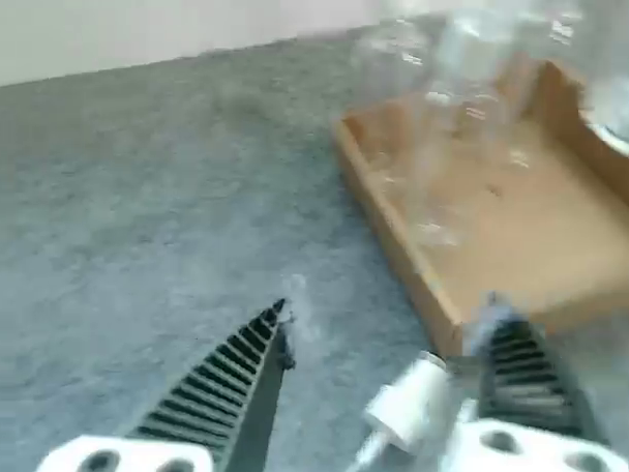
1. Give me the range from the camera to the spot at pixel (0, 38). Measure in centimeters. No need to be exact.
38 cm
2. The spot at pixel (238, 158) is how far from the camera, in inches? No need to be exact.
13 in
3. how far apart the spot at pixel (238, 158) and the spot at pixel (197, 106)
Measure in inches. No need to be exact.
3 in
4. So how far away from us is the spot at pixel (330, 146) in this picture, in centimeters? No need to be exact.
33 cm
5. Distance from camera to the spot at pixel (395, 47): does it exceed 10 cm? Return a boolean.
true
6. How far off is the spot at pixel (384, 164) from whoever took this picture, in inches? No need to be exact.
12 in
